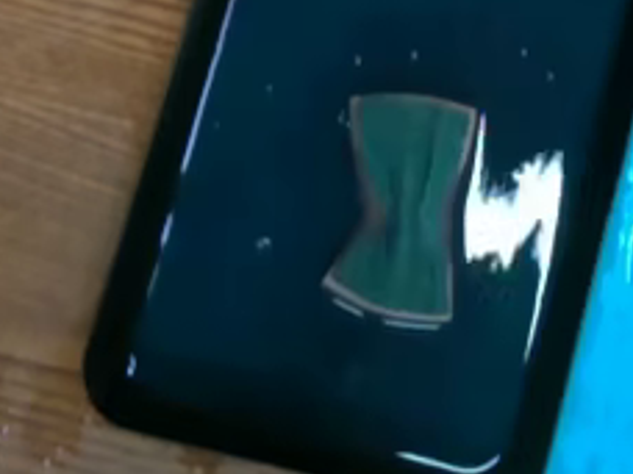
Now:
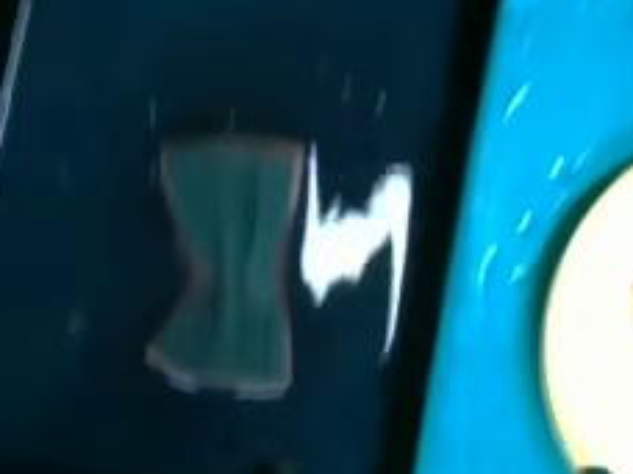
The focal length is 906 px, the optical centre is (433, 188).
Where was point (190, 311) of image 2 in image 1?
[364, 246]
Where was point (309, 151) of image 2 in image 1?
[479, 119]
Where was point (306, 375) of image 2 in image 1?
[464, 316]
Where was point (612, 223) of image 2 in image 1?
out of view
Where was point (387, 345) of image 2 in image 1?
[539, 295]
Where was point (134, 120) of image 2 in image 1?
[330, 70]
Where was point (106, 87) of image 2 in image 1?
[308, 39]
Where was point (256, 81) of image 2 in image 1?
[440, 43]
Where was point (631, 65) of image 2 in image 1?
out of view
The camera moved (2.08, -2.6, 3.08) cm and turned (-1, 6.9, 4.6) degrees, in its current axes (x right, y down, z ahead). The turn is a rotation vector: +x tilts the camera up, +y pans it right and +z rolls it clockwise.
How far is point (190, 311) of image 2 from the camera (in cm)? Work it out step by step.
Match in image 1: (364, 246)
Lens distortion: small
With the camera's turn undone = (364, 246) rotated by (1, -6.9, -4.6) degrees = (257, 241)
Parallax in y = 241 - 311 = -70 px
Pixels from centre = 241 - 188 = 53 px
Depth = (focal length · move down - pixels from centre · move ahead) / parallax = (906 · (-2.6) - 53 · 3.08) / (-70) = (-2355.6 - 163.24) / (-70) = -2518.84 / (-70) = 36.0 cm
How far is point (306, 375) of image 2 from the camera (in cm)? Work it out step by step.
Match in image 1: (464, 316)
Lens distortion: small
With the camera's turn undone = (464, 316) rotated by (1, -6.9, -4.6) degrees = (364, 302)
Parallax in y = 302 - 375 = -73 px
Pixels from centre = 302 - 188 = 114 px
Depth = (focal length · move down - pixels from centre · move ahead) / parallax = (906 · (-2.6) - 114 · 3.08) / (-73) = (-2355.6 - 351.12) / (-73) = -2706.72 / (-73) = 37.1 cm
